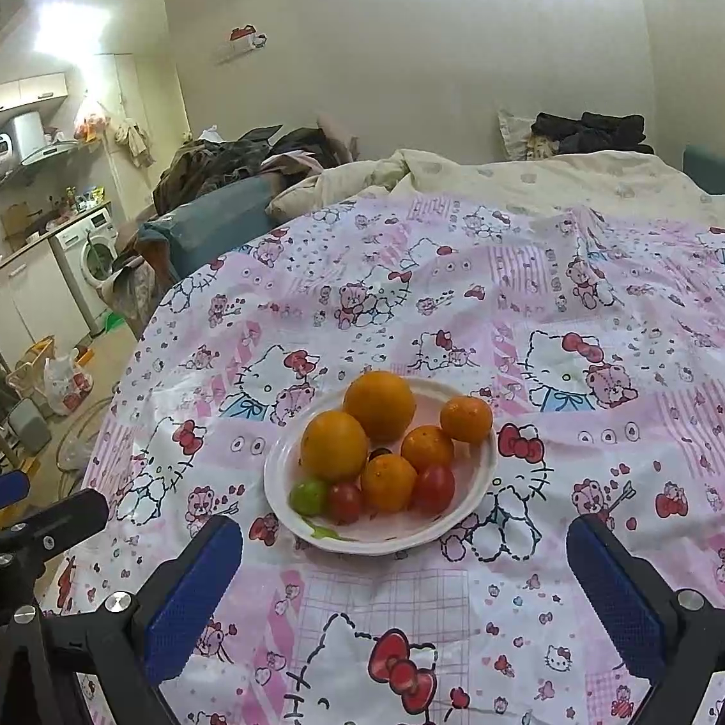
required jaw opening for the tomato at pixel <436, 484> ... 0.03 m
the patterned cloth at pixel <667, 392> → the plate at pixel <382, 533> length ... 0.29 m
the patterned cloth at pixel <667, 392> camera depth ... 0.32 m
